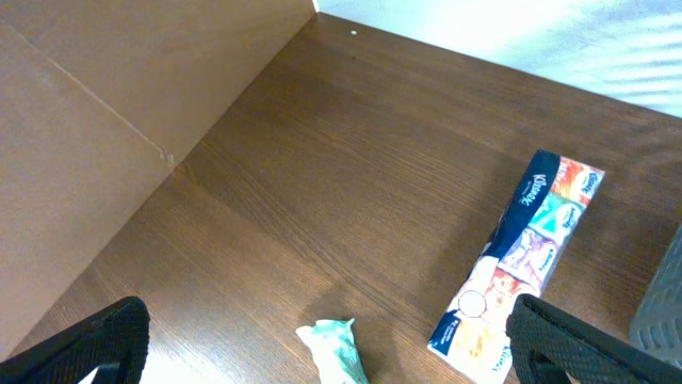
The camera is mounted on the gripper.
Using depth, how far is pixel (106, 47) from pixel (230, 278)? Tell me briefly.
About 13.6 inches, straight-line.

Using depth, how far is pixel (230, 196) from pixel (72, 67)? Tell me briefly.
About 10.2 inches, straight-line.

Using depth, how far is pixel (409, 364) from pixel (478, 166)? Tell me briefly.
About 10.7 inches, straight-line.

Find the depth of pixel (478, 166). Tell me briefly.
I'd estimate 18.9 inches.

Please tell me the depth of pixel (315, 94) as seen from the camera. Tell me briefly.
Close to 24.0 inches.

From where the camera sits, does pixel (230, 196) lie nearer than pixel (106, 47)?
no

Tell me the distance from the camera to pixel (72, 67). Tell me briefly.
It's roughly 16.6 inches from the lens.

From this vantage point, how far off is pixel (409, 364)? Tell me briefly.
It's 15.4 inches away.

